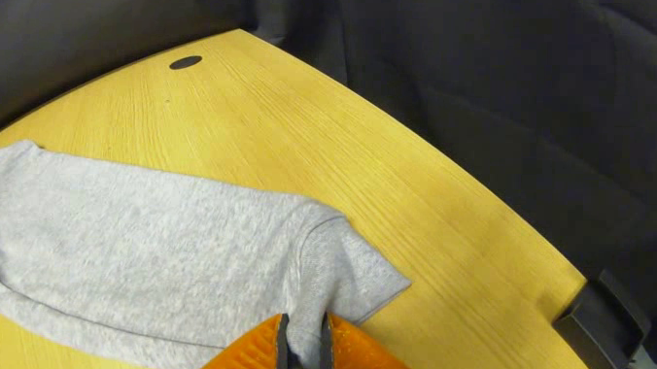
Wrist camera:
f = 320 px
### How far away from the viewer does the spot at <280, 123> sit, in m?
0.292 meters

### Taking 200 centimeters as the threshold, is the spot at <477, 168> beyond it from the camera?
no

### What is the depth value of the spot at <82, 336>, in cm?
12.0 centimeters

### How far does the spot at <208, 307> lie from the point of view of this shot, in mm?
151 millimeters

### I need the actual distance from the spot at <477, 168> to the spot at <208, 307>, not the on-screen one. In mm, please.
650 millimeters

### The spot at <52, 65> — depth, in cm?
35.6 centimeters

